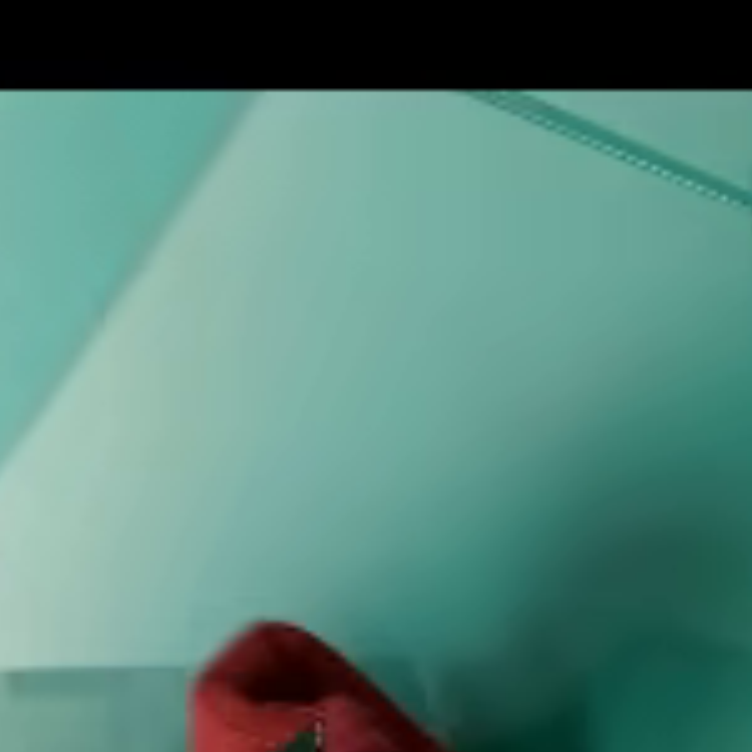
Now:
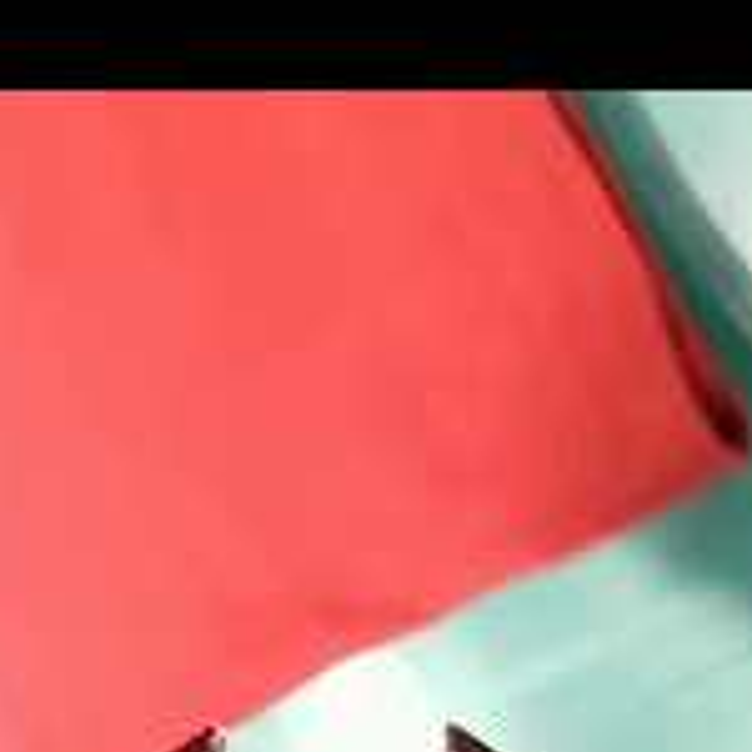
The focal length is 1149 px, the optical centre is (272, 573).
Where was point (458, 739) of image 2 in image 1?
on the gripper
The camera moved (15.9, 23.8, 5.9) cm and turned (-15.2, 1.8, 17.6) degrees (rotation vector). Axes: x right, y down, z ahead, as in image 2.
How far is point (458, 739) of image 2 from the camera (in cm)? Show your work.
Same point in image 1: it moves with the camera, so can't triangulate
Depth by eye ≈ 16.2 cm
